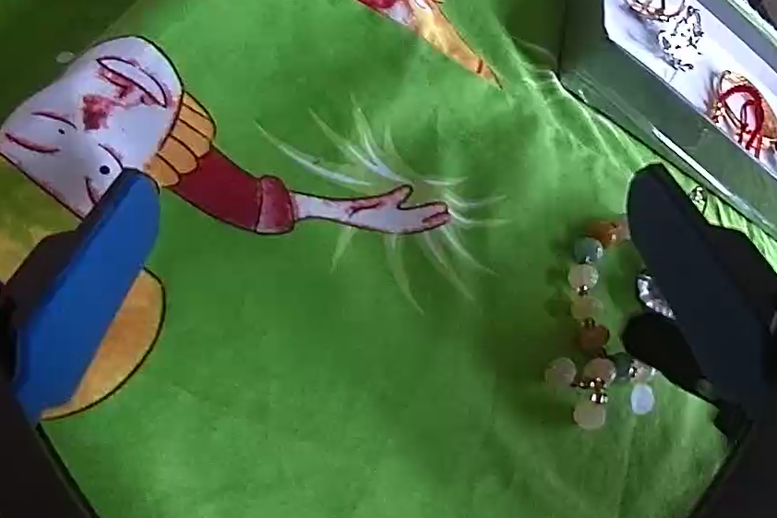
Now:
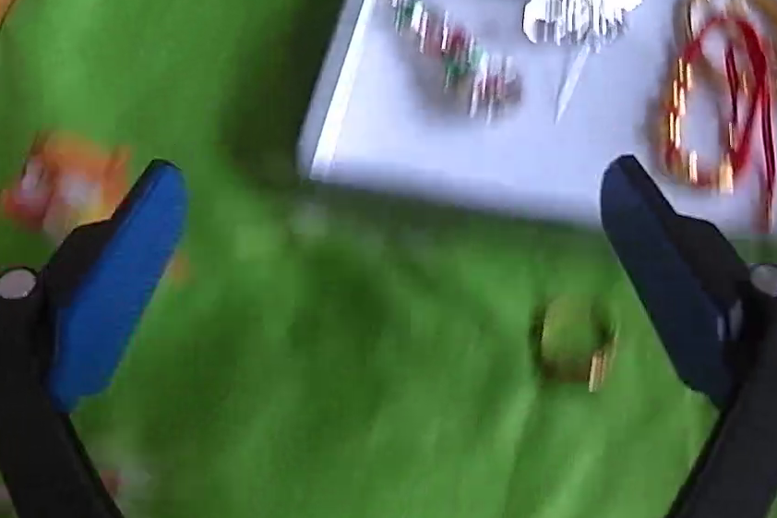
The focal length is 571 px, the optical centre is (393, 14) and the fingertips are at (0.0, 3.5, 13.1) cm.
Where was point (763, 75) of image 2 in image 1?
[759, 128]
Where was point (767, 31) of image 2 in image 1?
[763, 111]
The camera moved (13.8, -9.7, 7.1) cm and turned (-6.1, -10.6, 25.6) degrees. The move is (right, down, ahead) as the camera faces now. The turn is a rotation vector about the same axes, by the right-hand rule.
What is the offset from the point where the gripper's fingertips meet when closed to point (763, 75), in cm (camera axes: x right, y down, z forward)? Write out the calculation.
Same point in image 1: (759, 128)
Lens distortion: too large to triangulate
Estimated depth ≈ 17.0 cm
Right of the camera ≈ 13.1 cm
Down from the camera ≈ 2.1 cm
Offset = (right, down, depth) − fingertips = (13.1, 2.1, 17.0) − (0.0, 3.5, 13.1) = (13.1, -1.4, 3.9) cm
If I closed now, would that point be between the fingertips? no
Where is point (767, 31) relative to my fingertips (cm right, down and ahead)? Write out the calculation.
Same point in image 1: (763, 111)
Lens distortion: too large to triangulate
Estimated depth ≈ 19.6 cm
Right of the camera ≈ 15.2 cm
Down from the camera ≈ 0.7 cm
Offset = (right, down, depth) − fingertips = (15.2, 0.7, 19.6) − (0.0, 3.5, 13.1) = (15.2, -2.8, 6.5) cm
If I closed now, would that point be between the fingertips? no
